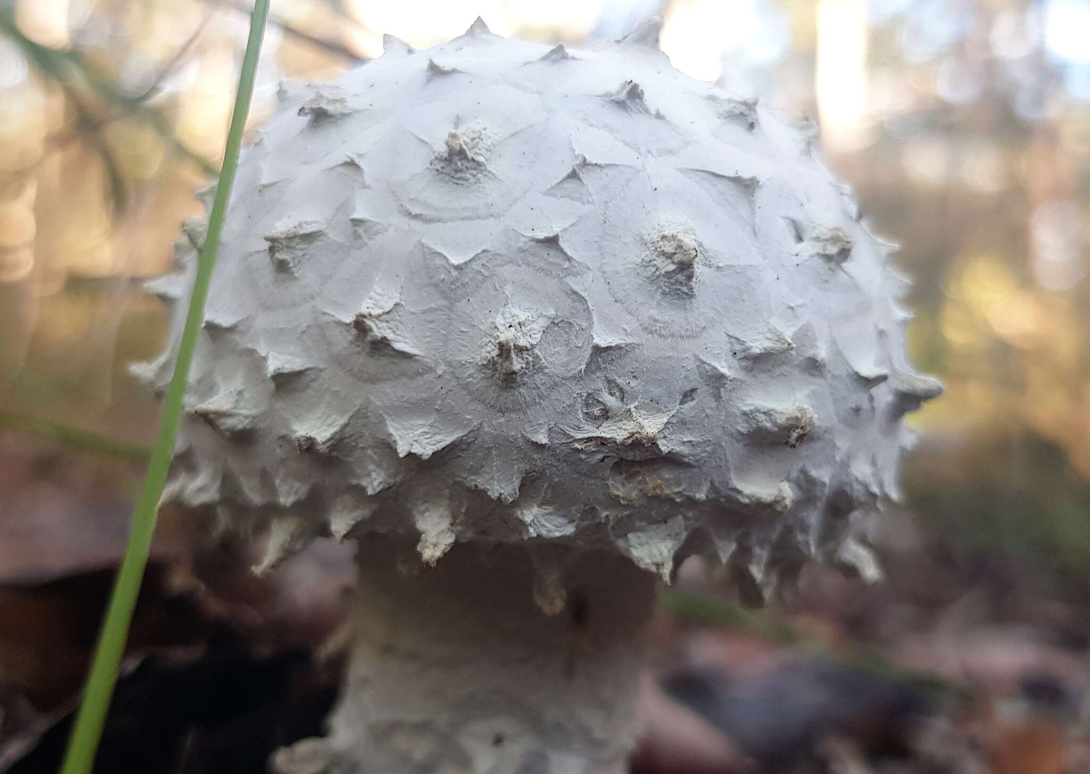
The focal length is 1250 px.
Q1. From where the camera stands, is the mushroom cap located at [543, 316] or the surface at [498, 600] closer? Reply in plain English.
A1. The mushroom cap located at [543, 316] is nearer.

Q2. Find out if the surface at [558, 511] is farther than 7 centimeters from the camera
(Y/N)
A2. Y

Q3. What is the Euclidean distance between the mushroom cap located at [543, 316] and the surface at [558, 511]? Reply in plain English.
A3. Just about 2.2 centimeters.

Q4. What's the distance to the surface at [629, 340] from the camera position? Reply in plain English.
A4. Depth: 13.5 centimeters.

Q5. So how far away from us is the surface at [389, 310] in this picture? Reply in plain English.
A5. It's about 13.5 centimeters away.

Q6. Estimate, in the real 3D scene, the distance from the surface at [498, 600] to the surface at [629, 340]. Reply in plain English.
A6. Straight line: 4.1 centimeters.

